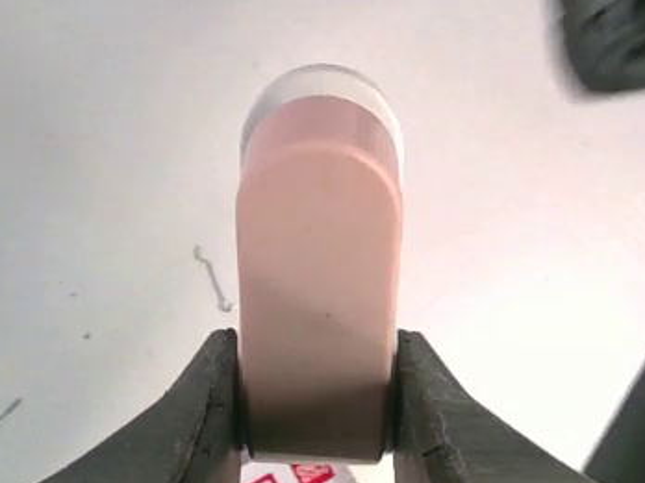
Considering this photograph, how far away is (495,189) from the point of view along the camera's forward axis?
26.8 cm

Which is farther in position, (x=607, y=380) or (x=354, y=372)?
(x=607, y=380)

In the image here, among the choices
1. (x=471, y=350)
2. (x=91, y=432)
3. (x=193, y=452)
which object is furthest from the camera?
(x=471, y=350)

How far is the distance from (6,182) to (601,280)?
0.193 metres

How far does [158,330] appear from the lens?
235 millimetres

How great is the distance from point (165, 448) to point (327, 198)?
0.037 meters

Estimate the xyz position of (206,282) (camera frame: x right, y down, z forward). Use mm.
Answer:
(-35, 12, 240)

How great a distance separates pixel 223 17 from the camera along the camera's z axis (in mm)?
258

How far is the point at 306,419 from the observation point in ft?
0.408

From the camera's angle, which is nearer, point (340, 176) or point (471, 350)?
point (340, 176)

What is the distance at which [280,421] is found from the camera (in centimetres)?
12.5

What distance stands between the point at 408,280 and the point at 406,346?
12.0 centimetres

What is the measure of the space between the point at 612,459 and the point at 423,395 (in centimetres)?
17.9

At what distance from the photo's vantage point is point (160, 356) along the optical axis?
0.233m

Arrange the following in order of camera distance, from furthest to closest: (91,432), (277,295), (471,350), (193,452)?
(471,350)
(91,432)
(277,295)
(193,452)

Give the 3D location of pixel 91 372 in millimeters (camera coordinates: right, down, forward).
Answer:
(-66, 38, 228)

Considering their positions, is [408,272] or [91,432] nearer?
[91,432]

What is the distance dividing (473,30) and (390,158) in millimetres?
183

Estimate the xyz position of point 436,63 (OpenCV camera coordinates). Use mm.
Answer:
(39, -60, 272)

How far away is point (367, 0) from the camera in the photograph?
0.270 m

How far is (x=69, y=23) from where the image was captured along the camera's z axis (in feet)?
0.808

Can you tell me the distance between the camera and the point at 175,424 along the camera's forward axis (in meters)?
0.099
